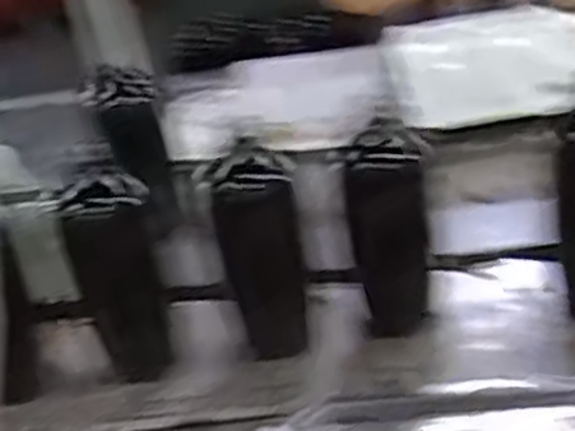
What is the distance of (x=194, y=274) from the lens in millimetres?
721

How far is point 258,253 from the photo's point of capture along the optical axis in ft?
2.296

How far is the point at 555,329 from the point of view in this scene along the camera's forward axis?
0.679m

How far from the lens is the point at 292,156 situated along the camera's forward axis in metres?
0.694

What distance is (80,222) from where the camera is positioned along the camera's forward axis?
2.245 feet

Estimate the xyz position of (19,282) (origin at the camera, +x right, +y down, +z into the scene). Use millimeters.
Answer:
(-221, 56, 735)

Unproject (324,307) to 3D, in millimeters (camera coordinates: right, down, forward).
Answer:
(33, 82, 749)

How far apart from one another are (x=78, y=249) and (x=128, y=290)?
0.168 ft

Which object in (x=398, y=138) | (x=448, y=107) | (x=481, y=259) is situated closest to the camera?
(x=398, y=138)

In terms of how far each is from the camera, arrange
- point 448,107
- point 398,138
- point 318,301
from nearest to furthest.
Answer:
point 398,138 → point 318,301 → point 448,107

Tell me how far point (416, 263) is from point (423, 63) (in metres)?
0.869

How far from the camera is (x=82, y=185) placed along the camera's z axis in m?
0.682

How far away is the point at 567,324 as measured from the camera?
2.234ft

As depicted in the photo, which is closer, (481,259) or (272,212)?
(272,212)

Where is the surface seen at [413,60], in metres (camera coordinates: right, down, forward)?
(0.230, -0.282, 1.527)

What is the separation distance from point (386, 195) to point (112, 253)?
0.224m

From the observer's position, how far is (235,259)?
2.318ft

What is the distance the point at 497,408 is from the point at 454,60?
3.200 feet

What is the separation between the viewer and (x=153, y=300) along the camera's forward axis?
2.408ft

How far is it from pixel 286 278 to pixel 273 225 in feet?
0.161

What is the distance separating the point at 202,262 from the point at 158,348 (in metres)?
0.087

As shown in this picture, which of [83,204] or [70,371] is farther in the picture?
[70,371]

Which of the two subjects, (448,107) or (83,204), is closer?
(83,204)
